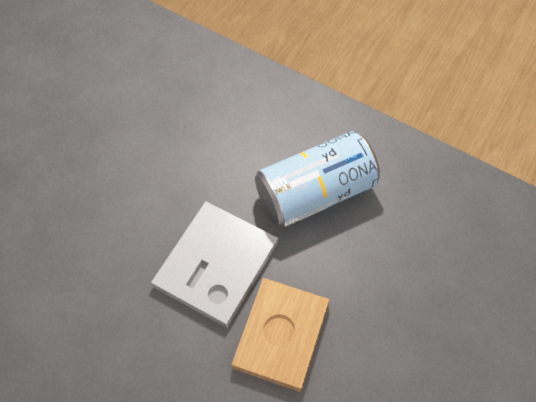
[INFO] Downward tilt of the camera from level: 63 degrees
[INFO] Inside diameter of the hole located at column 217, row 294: 2 cm
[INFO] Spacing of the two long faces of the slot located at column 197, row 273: 1 cm
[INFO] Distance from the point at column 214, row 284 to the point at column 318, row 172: 16 cm
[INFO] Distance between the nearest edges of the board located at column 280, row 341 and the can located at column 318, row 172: 6 cm
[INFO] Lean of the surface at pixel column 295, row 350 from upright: 90 degrees
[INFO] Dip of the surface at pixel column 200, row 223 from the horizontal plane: 0 degrees
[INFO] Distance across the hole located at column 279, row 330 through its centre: 3 cm
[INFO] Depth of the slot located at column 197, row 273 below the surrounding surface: 1 cm
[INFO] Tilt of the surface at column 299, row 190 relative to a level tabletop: 31 degrees
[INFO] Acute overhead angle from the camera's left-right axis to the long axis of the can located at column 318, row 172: 26 degrees
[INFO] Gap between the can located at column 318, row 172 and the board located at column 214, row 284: 1 cm
